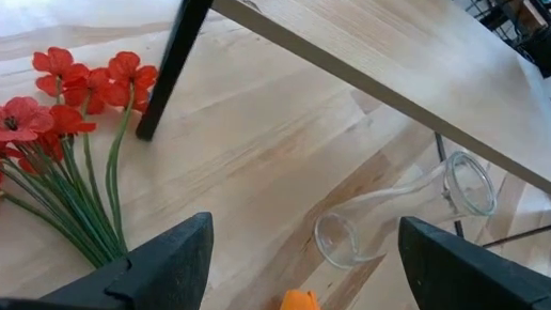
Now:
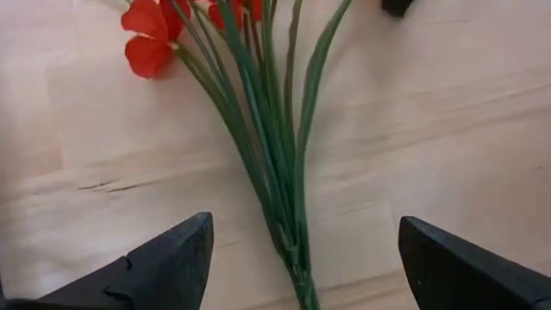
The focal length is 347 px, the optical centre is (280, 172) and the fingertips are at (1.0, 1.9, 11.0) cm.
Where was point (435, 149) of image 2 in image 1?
[194, 206]
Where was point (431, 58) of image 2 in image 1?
[175, 158]
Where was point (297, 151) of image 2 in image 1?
[115, 231]
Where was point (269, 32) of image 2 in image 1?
[73, 165]
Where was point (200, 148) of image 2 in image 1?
[38, 257]
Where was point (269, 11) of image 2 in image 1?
[70, 153]
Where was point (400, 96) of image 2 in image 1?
[164, 183]
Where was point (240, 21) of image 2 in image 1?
[49, 164]
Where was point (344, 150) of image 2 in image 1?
[143, 223]
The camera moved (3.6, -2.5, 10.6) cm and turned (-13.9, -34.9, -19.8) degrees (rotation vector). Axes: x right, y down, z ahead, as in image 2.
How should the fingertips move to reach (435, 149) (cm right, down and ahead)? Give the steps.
Same point in image 1: (194, 206)
Lens distortion: small
Without the rotation = (194, 206) rotated by (13.9, 34.9, 19.8) degrees = (419, 126)
Shift in y = 126 − 149 = -23 px
Pixels from centre = 126 − 172 = -46 px
Depth = (focal length × move down − pixels from centre × move ahead) / shift = (347 × (-2.5) − (-46) × 10.6) / (-23) = (-867.5 − (-487.6)) / (-23) = -379.9 / (-23) = 16.5 cm
Right of the camera = (x − centre x) × depth / focal length = (435 − 280) × 16.5 / 347 = 7.4 cm
Down from the camera = (y − centre y) × depth / focal length = (149 − 172) × 16.5 / 347 = -1.1 cm
Offset = (right, down, depth) − fingertips = (7.4, -1.1, 16.5) − (1.0, 1.9, 11.0) = (6.4, -3.0, 5.5) cm
Between the fingers? no
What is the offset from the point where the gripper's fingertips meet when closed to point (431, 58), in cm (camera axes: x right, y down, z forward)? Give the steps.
Same point in image 1: (175, 158)
Lens distortion: small
Without the rotation = (175, 158) rotated by (13.9, 34.9, 19.8) degrees = (418, 71)
Shift in x = 418 − 431 = -13 px
Pixels from centre = 418 − 280 = 138 px
Depth = (focal length × move right − pixels from centre × move ahead) / shift = (347 × 3.6 − 138 × 10.6) / (-13) = (1249.2 − 1462.8) / (-13) = -213.6 / (-13) = 16.4 cm
Right of the camera = (x − centre x) × depth / focal length = (431 − 280) × 16.4 / 347 = 7.1 cm
Down from the camera = (y − centre y) × depth / focal length = (58 − 172) × 16.4 / 347 = -5.4 cm
Offset = (right, down, depth) − fingertips = (7.1, -5.4, 16.4) − (1.0, 1.9, 11.0) = (6.1, -7.3, 5.4) cm
Between the fingers? no
